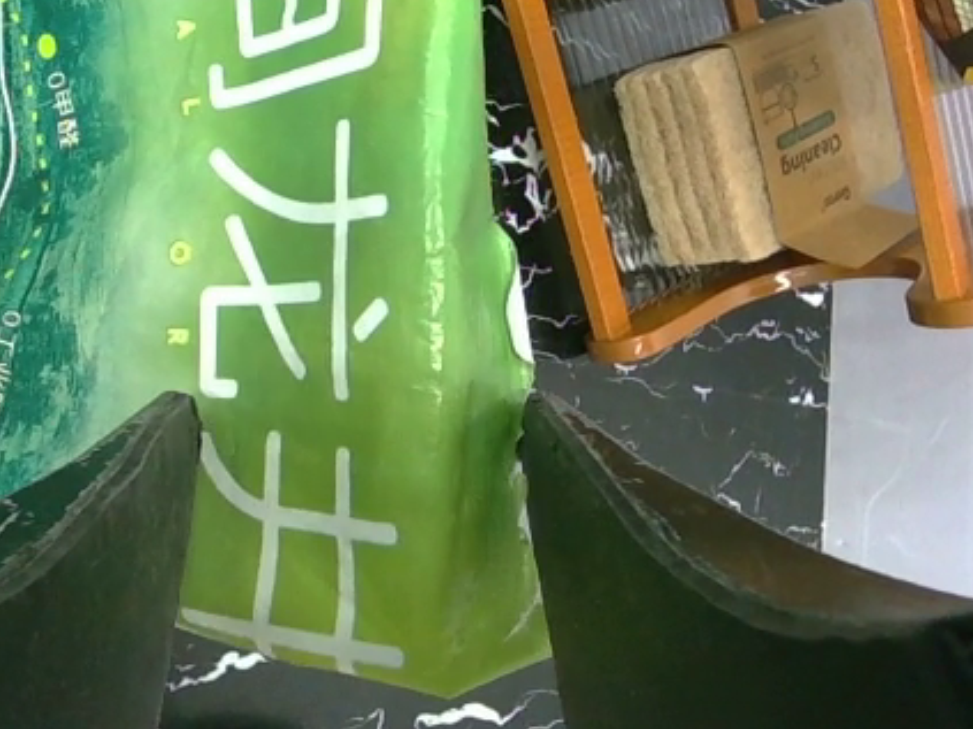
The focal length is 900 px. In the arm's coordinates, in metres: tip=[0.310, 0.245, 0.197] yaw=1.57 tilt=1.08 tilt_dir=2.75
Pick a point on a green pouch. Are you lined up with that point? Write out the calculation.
Green pouch: at (150, 125)
Going straight down, the gripper lands at: (361, 423)
Gap right in the image ≈ -0.026 m
Gap up in the image ≈ 0.052 m
Image right, in the arm's axes = (cos(yaw), sin(yaw)) = (cos(1.57), sin(1.57)) = (0.001, 1.000)
Image up, in the arm's axes = (-sin(yaw), cos(yaw)) = (-1.000, 0.001)
Move = gap right · image right + gap up · image up = -0.026 · (0.001, 1.000) + 0.052 · (-1.000, 0.001) = (-0.052, -0.026) m
New position = tip + move = (0.310, 0.245) + (-0.052, -0.026) = (0.258, 0.219) m
Distance to move = √((-0.052)² + (-0.026)²) = 0.058 m
Lined up (within 0.02 m)? 0.058 ≥ 0.02, so no
